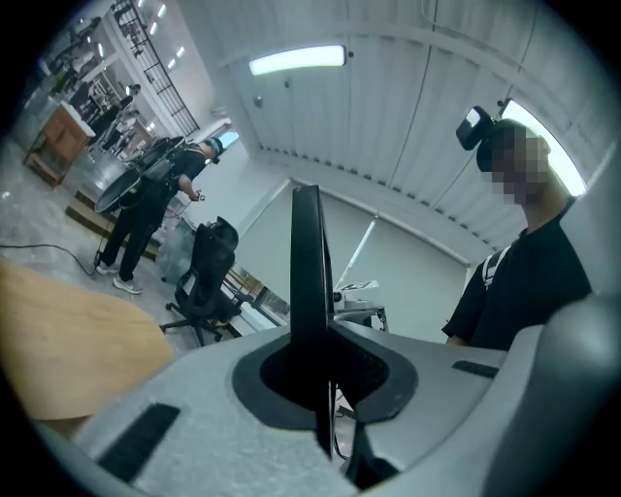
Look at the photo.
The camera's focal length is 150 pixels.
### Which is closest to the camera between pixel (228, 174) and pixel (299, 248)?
pixel (299, 248)

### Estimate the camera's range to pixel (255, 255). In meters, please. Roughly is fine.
2.2

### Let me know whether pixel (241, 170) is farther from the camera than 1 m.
Yes

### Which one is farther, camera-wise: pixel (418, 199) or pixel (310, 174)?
pixel (310, 174)

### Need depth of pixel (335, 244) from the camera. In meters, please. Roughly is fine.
2.1

